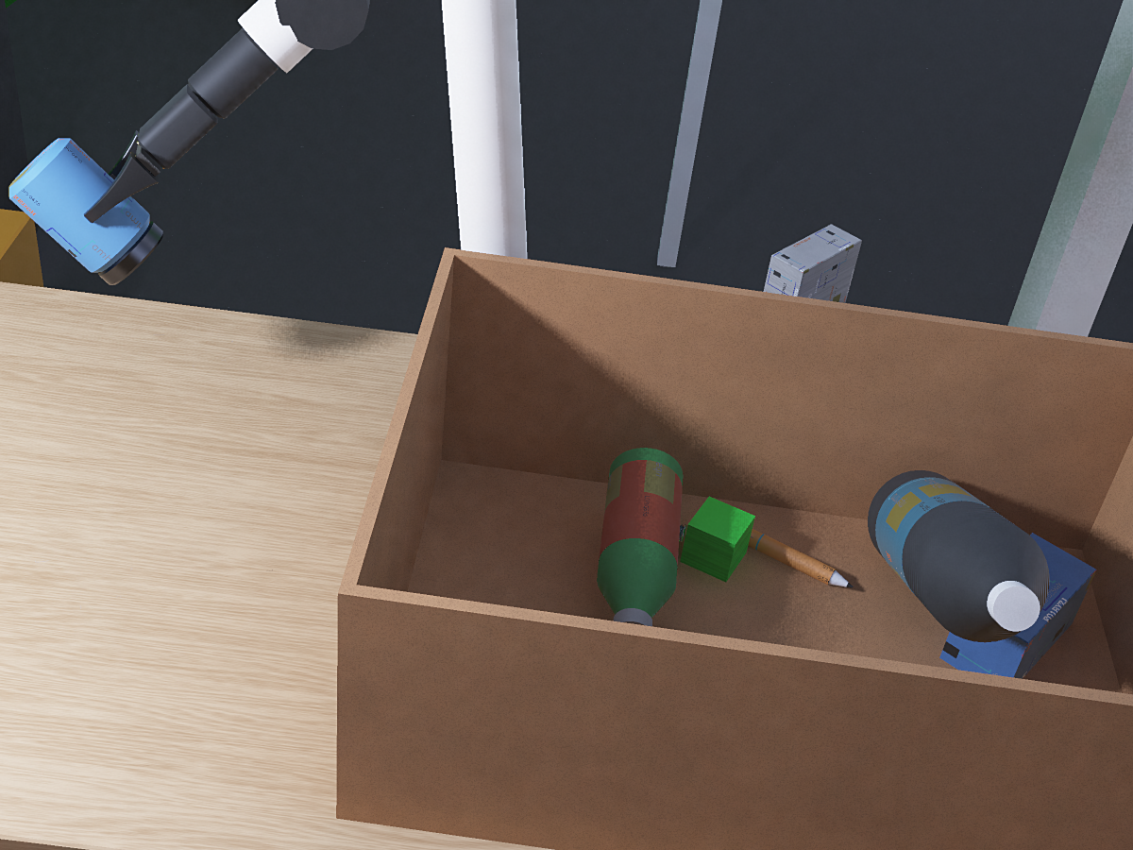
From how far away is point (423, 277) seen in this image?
3.138 m

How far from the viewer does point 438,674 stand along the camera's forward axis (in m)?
0.898

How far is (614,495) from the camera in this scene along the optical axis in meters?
1.173

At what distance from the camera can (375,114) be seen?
12.154 feet

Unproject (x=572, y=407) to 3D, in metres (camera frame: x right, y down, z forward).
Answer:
(0.005, -0.015, 1.253)

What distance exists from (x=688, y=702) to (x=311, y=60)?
3.321 meters

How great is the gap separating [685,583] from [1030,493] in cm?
31.8

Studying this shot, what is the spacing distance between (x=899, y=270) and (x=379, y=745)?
2.644m

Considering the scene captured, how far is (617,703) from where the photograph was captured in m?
0.899

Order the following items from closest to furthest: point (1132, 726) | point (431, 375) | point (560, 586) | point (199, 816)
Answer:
point (1132, 726)
point (199, 816)
point (431, 375)
point (560, 586)

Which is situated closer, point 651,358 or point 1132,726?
point 1132,726

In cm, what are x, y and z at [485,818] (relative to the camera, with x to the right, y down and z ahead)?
(-5.5, 26.7, 98.3)

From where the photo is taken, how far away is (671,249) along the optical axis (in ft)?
10.631

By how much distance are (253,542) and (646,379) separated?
0.356 m

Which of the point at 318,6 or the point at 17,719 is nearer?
the point at 17,719

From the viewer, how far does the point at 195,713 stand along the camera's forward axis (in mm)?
1057

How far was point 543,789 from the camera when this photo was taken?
0.958 metres
